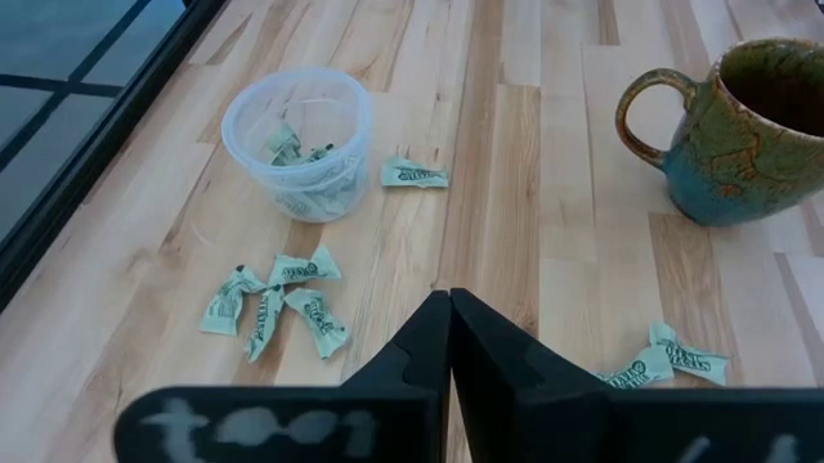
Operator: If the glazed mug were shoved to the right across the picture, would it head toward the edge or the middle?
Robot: the edge
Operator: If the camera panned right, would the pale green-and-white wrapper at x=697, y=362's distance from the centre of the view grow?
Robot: no
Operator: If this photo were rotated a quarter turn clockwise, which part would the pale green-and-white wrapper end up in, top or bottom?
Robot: bottom
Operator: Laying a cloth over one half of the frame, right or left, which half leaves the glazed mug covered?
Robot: right
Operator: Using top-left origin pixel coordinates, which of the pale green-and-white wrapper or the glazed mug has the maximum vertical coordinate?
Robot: the pale green-and-white wrapper
